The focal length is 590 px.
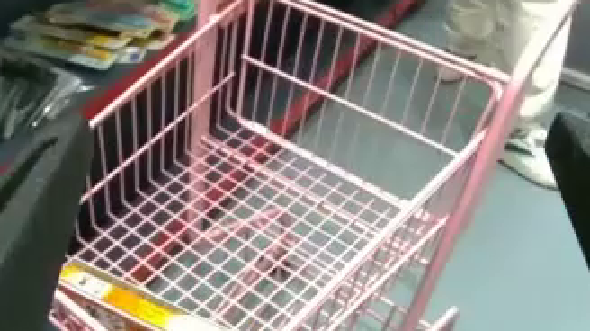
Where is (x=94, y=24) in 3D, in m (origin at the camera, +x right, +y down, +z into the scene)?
(-0.399, -0.274, 1.139)

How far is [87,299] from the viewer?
0.600m

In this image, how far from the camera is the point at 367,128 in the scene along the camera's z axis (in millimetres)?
1726

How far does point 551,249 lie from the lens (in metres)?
1.502

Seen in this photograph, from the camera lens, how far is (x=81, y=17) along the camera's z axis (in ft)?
3.791

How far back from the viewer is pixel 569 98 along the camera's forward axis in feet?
5.914

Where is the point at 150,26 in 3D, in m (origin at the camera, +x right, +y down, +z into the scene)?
(-0.290, -0.270, 1.145)

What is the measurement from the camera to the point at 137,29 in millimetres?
1132

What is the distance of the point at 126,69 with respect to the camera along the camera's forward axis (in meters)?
1.085

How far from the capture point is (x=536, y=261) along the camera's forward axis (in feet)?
4.844

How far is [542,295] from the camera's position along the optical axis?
141.7 centimetres

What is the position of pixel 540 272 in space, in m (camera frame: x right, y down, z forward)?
(0.578, 0.259, 1.459)
